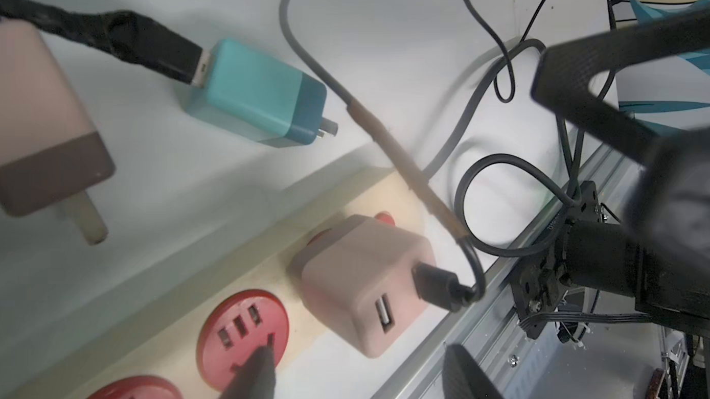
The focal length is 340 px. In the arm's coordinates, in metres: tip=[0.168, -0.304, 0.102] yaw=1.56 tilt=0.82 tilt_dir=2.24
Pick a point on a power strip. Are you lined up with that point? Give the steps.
Power strip: at (187, 346)
Spot straight below the gripper: (263, 295)
Offset right in the image ≈ -0.028 m
Offset up in the image ≈ -0.012 m
Image right, in the arm's axes = (cos(yaw), sin(yaw)) = (cos(1.56), sin(1.56)) = (0.011, 1.000)
Image up, in the arm's axes = (-sin(yaw), cos(yaw)) = (-1.000, 0.011)
Move = offset right × image right + offset up × image up = -0.028 × (0.011, 1.000) + (-0.012) × (-1.000, 0.011) = (0.012, -0.028) m
New position = tip + move = (0.168, -0.304) + (0.012, -0.028) = (0.180, -0.332) m
Distance to move = √(0.012² + (-0.028)²) = 0.030 m
Lined up (within 0.02 m)? 0.030 ≥ 0.02, so no
